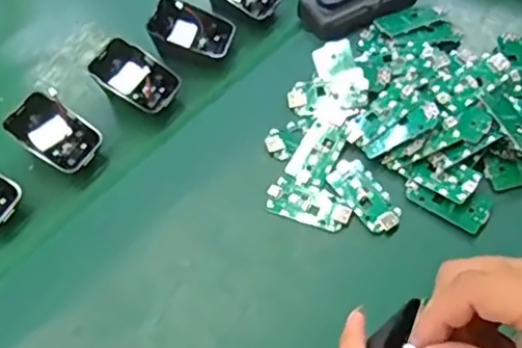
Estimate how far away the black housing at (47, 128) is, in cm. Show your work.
Edge pixels: (19, 105), (93, 160)
Actual span ≈ 7.2 cm
Span in the image = sqrt((93 - 19)^2 + (160 - 105)^2) = 92 px
Focal length ≈ 640 px
Depth = focal length * actual span / span in the image = 640 * 7.2 / 92 = 50.1 cm
